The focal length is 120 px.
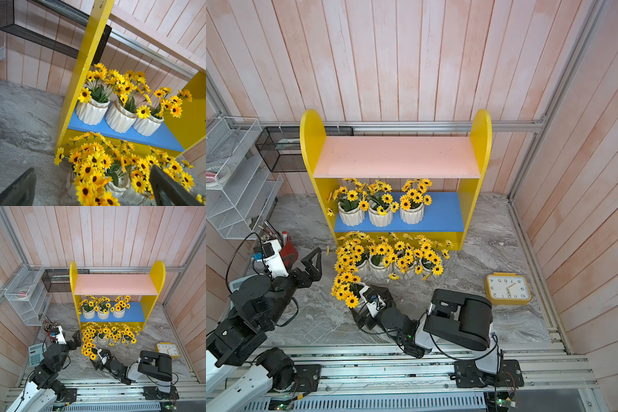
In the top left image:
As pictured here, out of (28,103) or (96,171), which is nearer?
(96,171)

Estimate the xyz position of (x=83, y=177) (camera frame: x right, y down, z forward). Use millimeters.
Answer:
(-41, 145, 234)

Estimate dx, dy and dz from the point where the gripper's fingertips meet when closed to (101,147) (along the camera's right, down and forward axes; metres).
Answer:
(0.002, 0.062, 0.225)

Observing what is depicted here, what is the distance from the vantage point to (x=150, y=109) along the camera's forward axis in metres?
0.42

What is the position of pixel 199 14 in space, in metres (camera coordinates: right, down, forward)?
(0.423, -0.368, 0.561)

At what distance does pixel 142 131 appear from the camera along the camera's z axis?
431 millimetres

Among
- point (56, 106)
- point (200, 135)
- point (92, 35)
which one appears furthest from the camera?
point (56, 106)

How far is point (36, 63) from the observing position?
1.729ft

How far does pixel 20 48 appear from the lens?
0.48 metres

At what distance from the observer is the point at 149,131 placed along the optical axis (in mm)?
427

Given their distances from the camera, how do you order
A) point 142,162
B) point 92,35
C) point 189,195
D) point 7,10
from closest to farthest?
point 189,195 → point 92,35 → point 142,162 → point 7,10

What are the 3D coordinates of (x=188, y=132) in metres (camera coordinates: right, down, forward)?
(0.343, 0.113, 0.500)

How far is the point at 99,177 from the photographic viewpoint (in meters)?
0.24

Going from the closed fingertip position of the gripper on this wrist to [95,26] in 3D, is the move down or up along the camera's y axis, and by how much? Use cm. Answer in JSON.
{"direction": "up", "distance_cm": 18.5}

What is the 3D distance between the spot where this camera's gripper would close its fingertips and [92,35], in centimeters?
21.4

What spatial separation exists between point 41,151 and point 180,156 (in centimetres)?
75.6

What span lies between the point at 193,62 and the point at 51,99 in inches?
21.87

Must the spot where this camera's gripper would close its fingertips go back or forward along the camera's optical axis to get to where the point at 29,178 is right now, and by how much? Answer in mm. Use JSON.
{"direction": "back", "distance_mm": 21}

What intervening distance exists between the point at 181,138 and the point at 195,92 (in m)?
0.19

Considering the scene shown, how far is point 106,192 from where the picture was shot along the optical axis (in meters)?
0.22

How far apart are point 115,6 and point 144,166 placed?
12.41 inches

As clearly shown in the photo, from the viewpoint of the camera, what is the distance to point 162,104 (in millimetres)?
364

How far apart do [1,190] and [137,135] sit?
1.360 ft

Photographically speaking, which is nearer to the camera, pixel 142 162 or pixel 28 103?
pixel 142 162

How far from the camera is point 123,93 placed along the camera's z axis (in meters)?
0.32

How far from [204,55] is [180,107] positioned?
53.1 cm

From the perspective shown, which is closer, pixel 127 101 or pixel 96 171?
pixel 96 171
